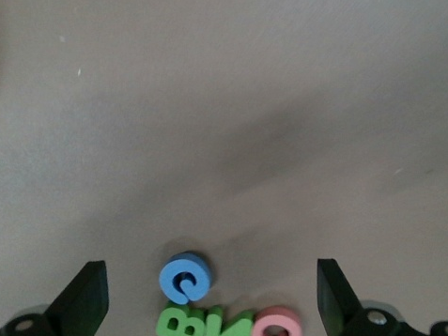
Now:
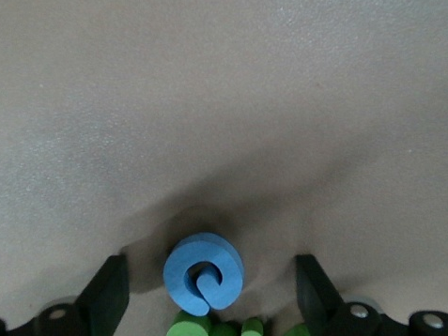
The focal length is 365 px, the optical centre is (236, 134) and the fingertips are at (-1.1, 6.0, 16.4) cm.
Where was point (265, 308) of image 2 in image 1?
[224, 300]
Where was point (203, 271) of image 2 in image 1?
[184, 278]
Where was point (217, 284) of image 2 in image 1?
[193, 286]
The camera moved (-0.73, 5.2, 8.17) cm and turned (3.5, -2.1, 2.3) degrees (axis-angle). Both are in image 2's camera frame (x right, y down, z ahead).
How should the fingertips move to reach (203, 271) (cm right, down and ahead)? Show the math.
Same point in image 1: (184, 278)
Lens distortion: small
Corrected for the turn = (184, 278) rotated by (-3.5, 2.1, -2.3) degrees = (203, 306)
Parallax in y = 306 - 271 = 35 px
Pixels from centre = 306 - 134 = 172 px
Depth = (focal length · move down - pixels from centre · move ahead) / parallax = (365 · 5.2 - 172 · 8.17) / 35 = (1898 - 1405.24) / 35 = 492.76 / 35 = 14.1 cm
Right of the camera = (x - centre x) · depth / focal length = (203 - 236) · 14.1 / 365 = -1.3 cm
Down from the camera = (y - centre y) · depth / focal length = (271 - 134) · 14.1 / 365 = 5.3 cm
Offset = (right, down, depth) - fingertips = (-1.3, 5.3, 14.1) - (-1.1, 6.0, 16.4) = (-0.2, -0.7, -2.3) cm
Would the fingertips close on that exact spot? yes
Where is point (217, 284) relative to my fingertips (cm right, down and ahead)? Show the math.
Same point in image 1: (193, 286)
Lens distortion: small
Corrected for the turn = (193, 286) rotated by (-3.5, 2.1, -2.3) degrees = (212, 314)
Parallax in y = 314 - 284 = 30 px
Pixels from centre = 314 - 134 = 180 px
Depth = (focal length · move down - pixels from centre · move ahead) / parallax = (365 · 5.2 - 180 · 8.17) / 30 = (1898 - 1470.6) / 30 = 427.4 / 30 = 14.2 cm
Right of the camera = (x - centre x) · depth / focal length = (217 - 236) · 14.2 / 365 = -0.7 cm
Down from the camera = (y - centre y) · depth / focal length = (284 - 134) · 14.2 / 365 = 5.8 cm
Offset = (right, down, depth) - fingertips = (-0.7, 5.8, 14.2) - (-1.1, 6.0, 16.4) = (0.4, -0.2, -2.2) cm
Would the fingertips close on that exact spot? yes
